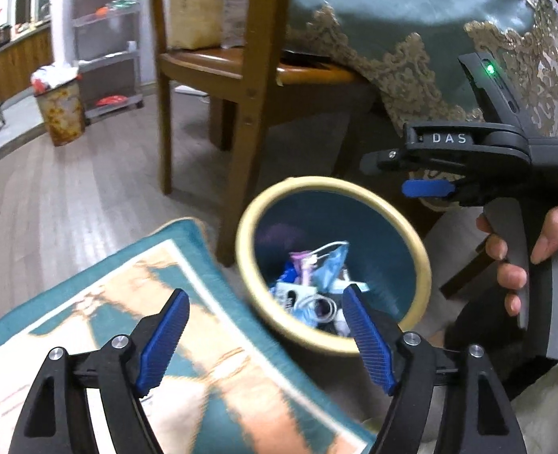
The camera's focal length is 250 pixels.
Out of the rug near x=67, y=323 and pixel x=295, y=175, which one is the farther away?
Pixel x=295, y=175
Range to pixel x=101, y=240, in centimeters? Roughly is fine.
Approximately 52 cm
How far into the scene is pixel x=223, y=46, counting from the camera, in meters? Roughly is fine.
Approximately 0.36 m
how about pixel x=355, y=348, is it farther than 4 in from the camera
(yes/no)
Yes
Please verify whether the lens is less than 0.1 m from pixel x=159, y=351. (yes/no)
Yes
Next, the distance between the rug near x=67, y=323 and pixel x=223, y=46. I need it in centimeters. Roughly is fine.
Approximately 50 cm
